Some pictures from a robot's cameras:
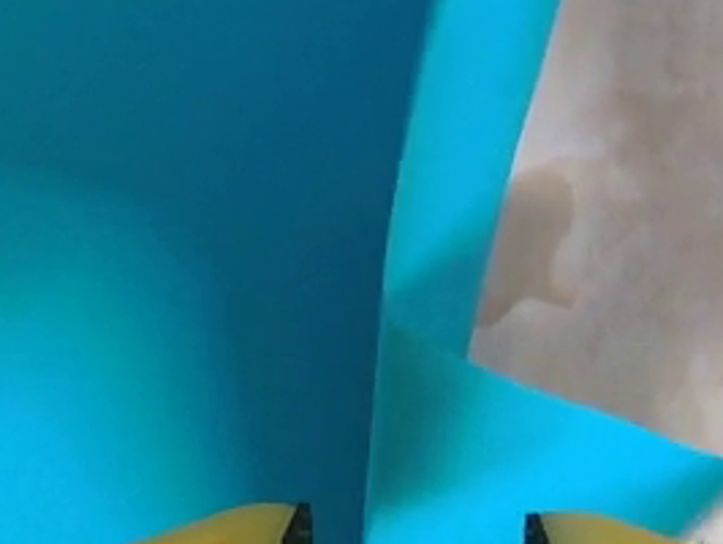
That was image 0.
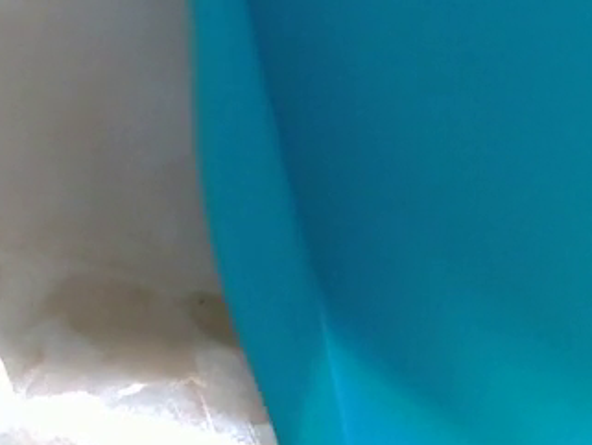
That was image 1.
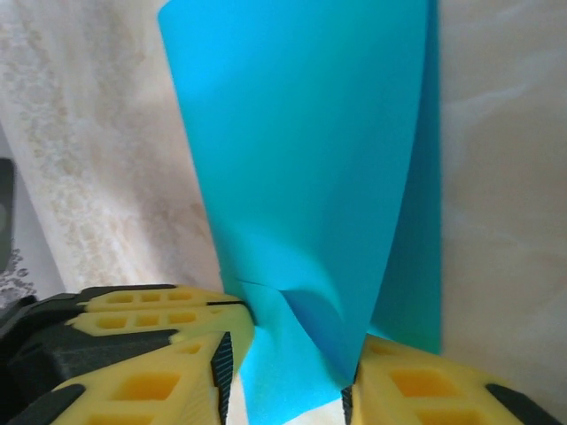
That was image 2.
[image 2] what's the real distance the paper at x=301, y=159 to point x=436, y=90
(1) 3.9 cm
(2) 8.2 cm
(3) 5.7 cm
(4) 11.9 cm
1
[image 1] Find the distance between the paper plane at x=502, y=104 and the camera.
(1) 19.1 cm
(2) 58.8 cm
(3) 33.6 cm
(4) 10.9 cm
4
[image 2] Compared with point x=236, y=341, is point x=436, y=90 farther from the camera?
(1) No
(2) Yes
1
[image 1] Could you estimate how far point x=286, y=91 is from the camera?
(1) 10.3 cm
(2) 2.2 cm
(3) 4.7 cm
1
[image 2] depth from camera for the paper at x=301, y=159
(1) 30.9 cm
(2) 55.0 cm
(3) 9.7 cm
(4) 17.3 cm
3
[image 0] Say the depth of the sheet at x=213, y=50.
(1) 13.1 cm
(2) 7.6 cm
1
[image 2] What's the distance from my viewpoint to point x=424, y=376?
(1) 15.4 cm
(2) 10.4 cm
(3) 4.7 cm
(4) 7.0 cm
4
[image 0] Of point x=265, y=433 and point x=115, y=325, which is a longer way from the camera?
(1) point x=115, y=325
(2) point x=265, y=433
2
